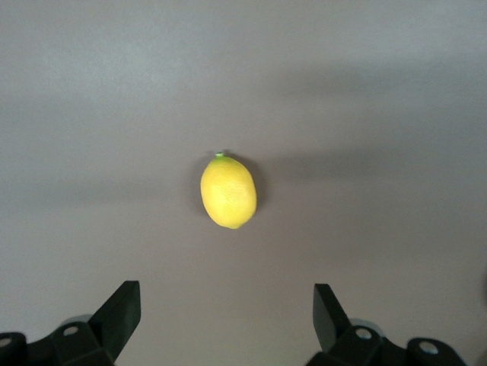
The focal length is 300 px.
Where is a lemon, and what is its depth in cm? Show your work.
Position in the image: (229, 194)
Opposite edges: (205, 169), (251, 216)
Apparent span = sqrt((251 - 205)**2 + (216 - 169)**2) = 66 px
Physical span ~ 7.7 cm
Distance = focal length * physical span / apparent span = 300 * 7.7 / 66 = 35.0 cm
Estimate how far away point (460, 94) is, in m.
0.355
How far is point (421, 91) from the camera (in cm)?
35.3
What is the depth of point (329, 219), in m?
0.408
